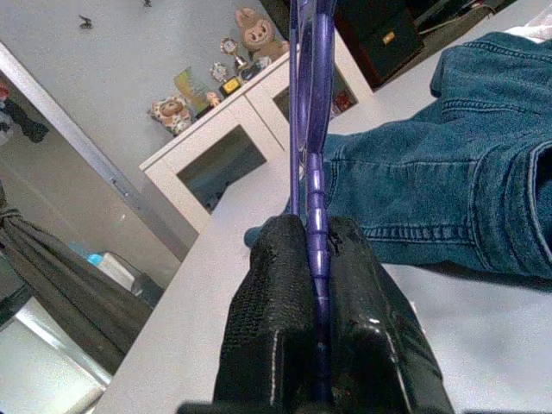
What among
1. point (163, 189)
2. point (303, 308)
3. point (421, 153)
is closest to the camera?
point (303, 308)

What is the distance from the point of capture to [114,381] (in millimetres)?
430

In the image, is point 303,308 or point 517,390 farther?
point 517,390

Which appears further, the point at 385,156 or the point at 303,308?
the point at 385,156

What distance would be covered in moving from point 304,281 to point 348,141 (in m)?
0.30

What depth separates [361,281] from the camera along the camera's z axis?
6.5cm

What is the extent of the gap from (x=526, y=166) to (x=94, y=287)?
1.28m

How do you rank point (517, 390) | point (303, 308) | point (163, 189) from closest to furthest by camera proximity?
point (303, 308), point (517, 390), point (163, 189)

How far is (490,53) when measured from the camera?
33.3cm

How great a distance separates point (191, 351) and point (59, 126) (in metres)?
1.20

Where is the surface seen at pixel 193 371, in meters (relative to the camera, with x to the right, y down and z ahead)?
(-0.083, 0.157, 0.337)

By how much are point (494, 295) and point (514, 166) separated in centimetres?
8.0

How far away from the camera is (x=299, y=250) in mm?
74

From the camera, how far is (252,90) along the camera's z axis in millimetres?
1046

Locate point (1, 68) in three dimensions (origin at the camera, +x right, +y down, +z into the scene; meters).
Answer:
(-0.932, -0.467, 1.172)

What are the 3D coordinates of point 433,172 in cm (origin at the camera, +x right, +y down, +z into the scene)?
(9.3, -2.1, 21.2)

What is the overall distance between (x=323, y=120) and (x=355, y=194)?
9.18 inches

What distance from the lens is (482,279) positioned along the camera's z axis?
0.701 ft

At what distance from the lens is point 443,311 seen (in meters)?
0.21

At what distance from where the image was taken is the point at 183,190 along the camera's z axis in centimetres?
102.0

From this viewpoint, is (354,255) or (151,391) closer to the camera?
(354,255)

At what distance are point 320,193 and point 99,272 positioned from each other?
1.29m

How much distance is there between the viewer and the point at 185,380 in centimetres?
33.1
